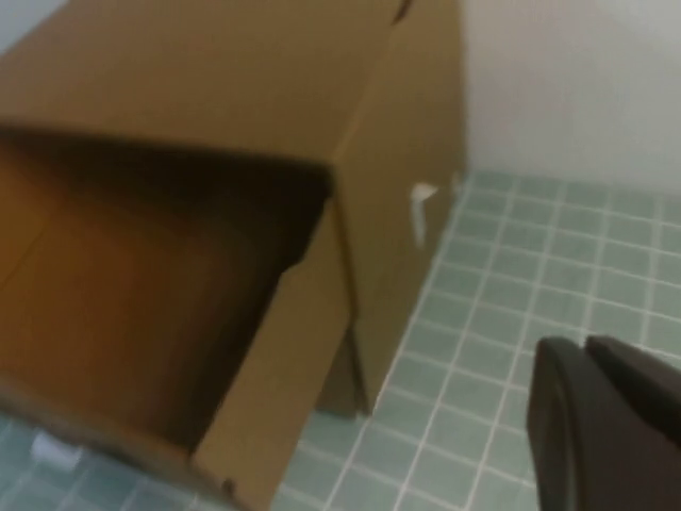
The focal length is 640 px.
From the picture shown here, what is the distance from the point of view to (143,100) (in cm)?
41.3

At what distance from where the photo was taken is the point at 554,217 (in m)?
0.685

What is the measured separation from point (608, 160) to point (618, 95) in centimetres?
8.1

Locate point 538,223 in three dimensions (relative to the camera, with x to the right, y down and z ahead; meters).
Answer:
(0.219, -0.042, 0.683)

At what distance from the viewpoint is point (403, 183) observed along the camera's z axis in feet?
1.586

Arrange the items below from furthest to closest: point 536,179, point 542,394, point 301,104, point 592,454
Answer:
point 536,179 > point 301,104 > point 542,394 > point 592,454

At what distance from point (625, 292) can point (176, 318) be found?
16.17 inches

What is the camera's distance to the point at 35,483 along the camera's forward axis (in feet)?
1.776

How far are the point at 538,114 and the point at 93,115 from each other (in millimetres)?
460

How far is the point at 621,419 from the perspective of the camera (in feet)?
0.214

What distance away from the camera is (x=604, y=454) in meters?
0.047

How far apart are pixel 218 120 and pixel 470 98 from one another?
1.284 feet

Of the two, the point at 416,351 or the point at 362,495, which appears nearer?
the point at 362,495

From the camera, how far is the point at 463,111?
683mm

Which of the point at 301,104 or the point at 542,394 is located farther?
the point at 301,104

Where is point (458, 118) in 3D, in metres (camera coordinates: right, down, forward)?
(0.127, -0.146, 0.651)

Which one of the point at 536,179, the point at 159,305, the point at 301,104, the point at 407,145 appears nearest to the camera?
the point at 301,104

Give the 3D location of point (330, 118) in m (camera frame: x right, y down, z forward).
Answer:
(-0.001, -0.082, 0.367)

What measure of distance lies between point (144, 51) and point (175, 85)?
0.060m

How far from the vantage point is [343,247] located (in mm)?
388

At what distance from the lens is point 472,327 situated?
601 mm

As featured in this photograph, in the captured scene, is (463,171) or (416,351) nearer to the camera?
(416,351)

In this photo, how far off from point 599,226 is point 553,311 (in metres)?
0.127
